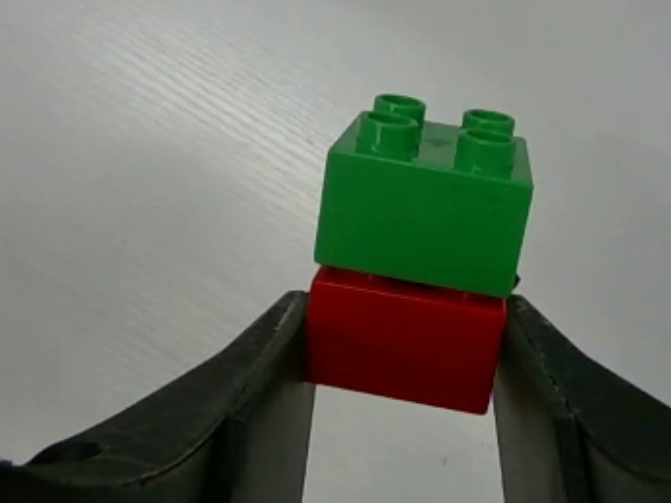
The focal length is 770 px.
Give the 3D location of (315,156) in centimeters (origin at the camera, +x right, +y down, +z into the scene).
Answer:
(-0.8, -3.9, 31.3)

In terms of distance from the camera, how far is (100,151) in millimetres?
320

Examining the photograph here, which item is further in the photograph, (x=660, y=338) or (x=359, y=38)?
(x=359, y=38)

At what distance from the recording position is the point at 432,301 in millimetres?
122

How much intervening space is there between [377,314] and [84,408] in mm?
206

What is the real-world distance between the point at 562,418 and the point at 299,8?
27.7 cm

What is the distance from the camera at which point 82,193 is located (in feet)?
1.038

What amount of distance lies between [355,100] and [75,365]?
0.494ft

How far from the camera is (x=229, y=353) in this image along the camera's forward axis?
11.3 centimetres

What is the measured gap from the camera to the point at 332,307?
0.414ft

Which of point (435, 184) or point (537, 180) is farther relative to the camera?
point (537, 180)

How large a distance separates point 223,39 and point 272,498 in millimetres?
256

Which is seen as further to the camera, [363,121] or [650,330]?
[650,330]

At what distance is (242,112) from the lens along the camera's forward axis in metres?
0.319

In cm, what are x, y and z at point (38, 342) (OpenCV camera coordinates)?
(-11.3, 3.4, 30.5)

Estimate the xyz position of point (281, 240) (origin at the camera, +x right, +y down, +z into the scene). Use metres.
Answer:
(-0.021, -0.005, 0.306)

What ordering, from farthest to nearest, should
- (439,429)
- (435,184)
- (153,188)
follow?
(153,188) > (439,429) > (435,184)

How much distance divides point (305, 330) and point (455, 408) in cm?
2.8

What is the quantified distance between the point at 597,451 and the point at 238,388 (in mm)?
45

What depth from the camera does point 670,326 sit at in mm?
288

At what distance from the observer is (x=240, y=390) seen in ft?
0.317

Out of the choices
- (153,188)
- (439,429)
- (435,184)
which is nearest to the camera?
(435,184)

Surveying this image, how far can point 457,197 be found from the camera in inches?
4.58
